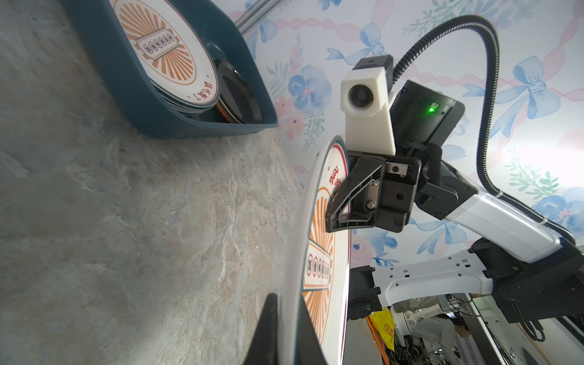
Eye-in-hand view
[INFO] the spot at pixel (285, 147) camera depth (m): 0.76
[INFO] the spot at pixel (145, 93) camera depth (m): 0.20
[INFO] the spot at pixel (148, 150) camera depth (m): 0.25
[INFO] the spot at pixel (519, 114) camera depth (m): 0.56
[INFO] the spot at pixel (393, 172) camera depth (m): 0.20
